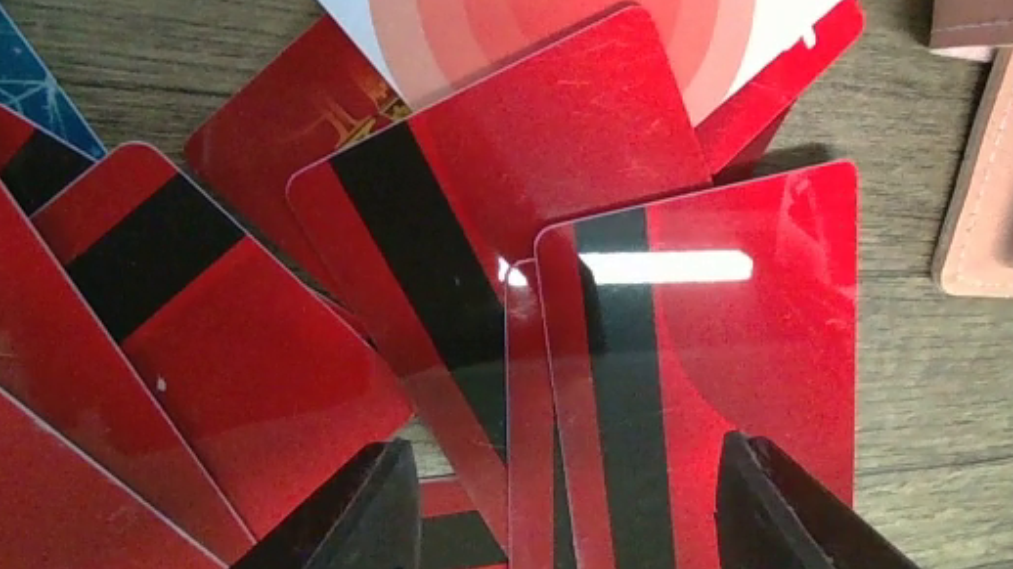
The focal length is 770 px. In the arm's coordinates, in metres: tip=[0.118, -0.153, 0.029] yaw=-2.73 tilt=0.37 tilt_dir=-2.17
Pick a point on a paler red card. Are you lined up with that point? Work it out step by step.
Paler red card: at (6, 309)
Going straight down, the gripper lands at: (524, 402)
Gap right in the image ≈ -0.062 m
Gap up in the image ≈ 0.025 m
Image right, in the arm's axes = (cos(yaw), sin(yaw)) = (cos(-2.73), sin(-2.73)) = (-0.916, -0.400)
Image up, in the arm's axes = (-sin(yaw), cos(yaw)) = (0.400, -0.916)
Move = gap right × image right + gap up × image up = -0.062 × (-0.916, -0.400) + 0.025 × (0.400, -0.916) = (0.067, 0.002) m
Goal = tip + move = (0.118, -0.153) + (0.067, 0.002) = (0.185, -0.151) m
Length of the move = √(0.067² + 0.002²) = 0.067 m
Lined up (within 0.02 m)? 0.067 ≥ 0.02, so no
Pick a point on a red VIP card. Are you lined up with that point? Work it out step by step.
Red VIP card: at (703, 309)
Going straight down, the gripper lands at: (524, 402)
Gap right in the image ≈ 0.028 m
Gap up in the image ≈ 0.012 m
Image right, in the arm's axes = (cos(yaw), sin(yaw)) = (cos(-2.73), sin(-2.73)) = (-0.916, -0.400)
Image up, in the arm's axes = (-sin(yaw), cos(yaw)) = (0.400, -0.916)
Move = gap right × image right + gap up × image up = 0.028 × (-0.916, -0.400) + 0.012 × (0.400, -0.916) = (-0.021, -0.022) m
Goal = tip + move = (0.118, -0.153) + (-0.021, -0.022) = (0.097, -0.175) m
Length of the move = √((-0.021)² + (-0.022)²) = 0.030 m
Lined up (within 0.02 m)? 0.030 ≥ 0.02, so no
